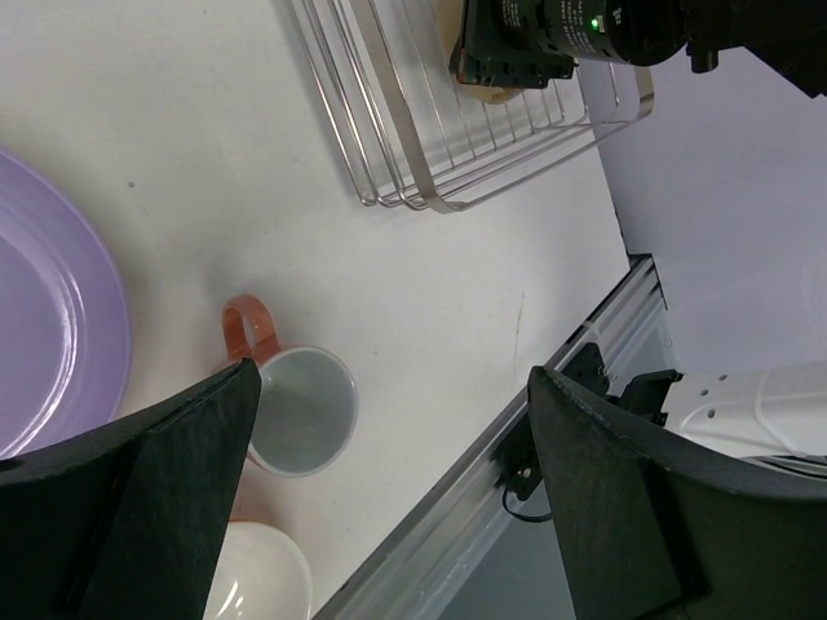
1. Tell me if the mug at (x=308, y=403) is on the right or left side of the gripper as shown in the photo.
left
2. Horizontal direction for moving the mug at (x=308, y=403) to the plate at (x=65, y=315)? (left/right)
left
